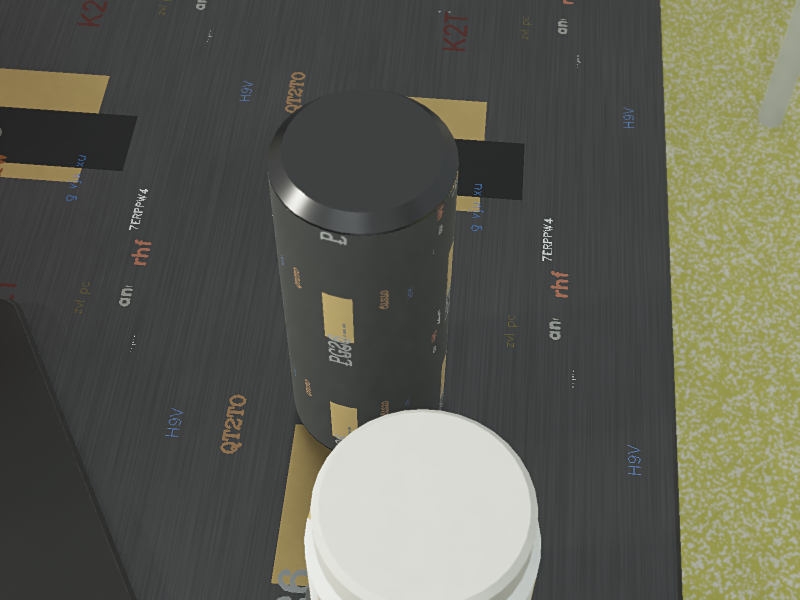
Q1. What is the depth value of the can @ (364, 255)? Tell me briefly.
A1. 351 mm or so.

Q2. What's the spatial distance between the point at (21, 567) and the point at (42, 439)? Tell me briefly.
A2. They're about 47 mm apart.

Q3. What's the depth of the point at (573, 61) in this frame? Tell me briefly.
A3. Approximately 563 mm.

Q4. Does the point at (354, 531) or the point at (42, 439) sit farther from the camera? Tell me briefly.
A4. The point at (42, 439) is more distant.

